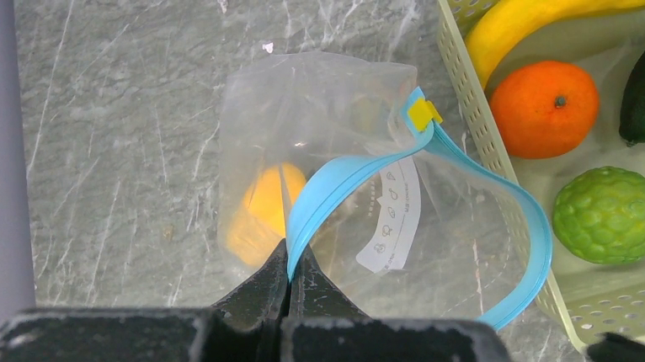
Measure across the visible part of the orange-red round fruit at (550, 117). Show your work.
Real size ≈ 7.1 cm
Endpoints: (530, 65), (565, 152)
Apparent size = sqrt((565 - 530)^2 + (152 - 65)^2) = 94 px
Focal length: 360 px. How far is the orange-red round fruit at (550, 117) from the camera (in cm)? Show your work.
Distance = focal length * real size / apparent size = 360 * 7.1 / 94 = 27.2 cm
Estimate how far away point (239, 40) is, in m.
0.385
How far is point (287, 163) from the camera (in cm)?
36.8
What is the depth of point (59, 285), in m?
0.430
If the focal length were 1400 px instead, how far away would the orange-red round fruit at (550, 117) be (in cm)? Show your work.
Distance = focal length * real size / apparent size = 1400 * 7.1 / 94 = 105.7 cm
